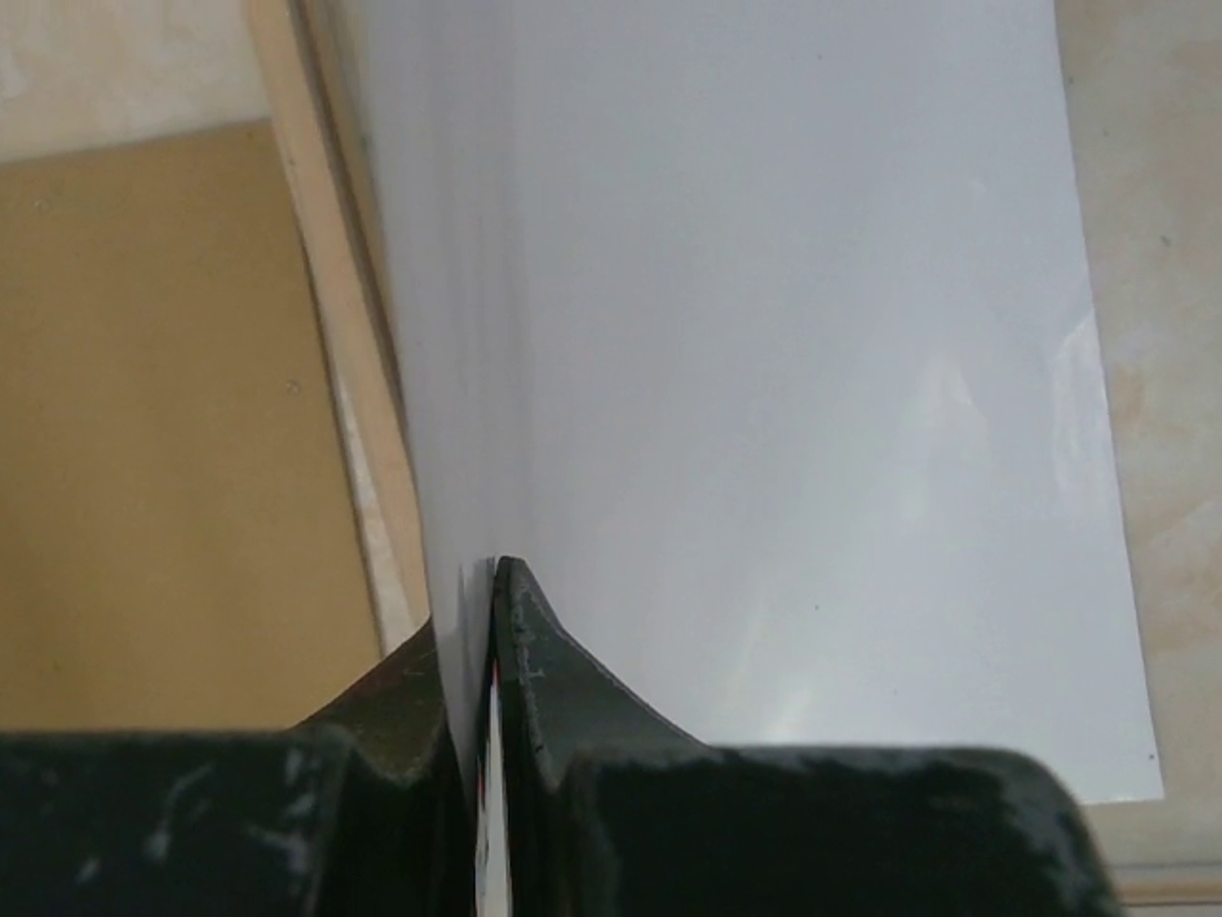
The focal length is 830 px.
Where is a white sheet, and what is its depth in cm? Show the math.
Pixel: (757, 402)
Endpoints: (414, 445), (1099, 357)
Span in the image = sqrt((1099 - 414)^2 + (445 - 357)^2) = 691 px
Actual span ≈ 22.0 cm
Depth = focal length * actual span / span in the image = 830 * 22.0 / 691 = 26.4 cm
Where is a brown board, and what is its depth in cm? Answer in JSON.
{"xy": [31, 486], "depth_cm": 33.3}
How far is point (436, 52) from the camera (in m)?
0.26
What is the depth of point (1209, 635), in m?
0.27
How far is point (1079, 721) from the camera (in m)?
0.28
